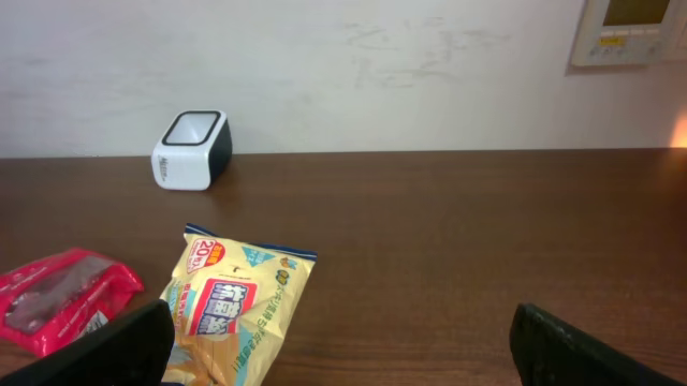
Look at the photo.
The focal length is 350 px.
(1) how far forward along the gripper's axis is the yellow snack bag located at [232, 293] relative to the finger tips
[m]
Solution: 0.152 meters
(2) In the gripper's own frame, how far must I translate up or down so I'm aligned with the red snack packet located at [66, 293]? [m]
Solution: down: 0.129 meters
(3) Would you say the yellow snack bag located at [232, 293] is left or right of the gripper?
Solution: left
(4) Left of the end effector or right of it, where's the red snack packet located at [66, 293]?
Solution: left
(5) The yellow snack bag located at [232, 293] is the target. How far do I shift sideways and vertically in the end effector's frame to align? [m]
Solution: left: 0.089 meters and down: 0.123 meters
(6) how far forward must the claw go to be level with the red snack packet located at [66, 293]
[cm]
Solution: 15.7 centimeters
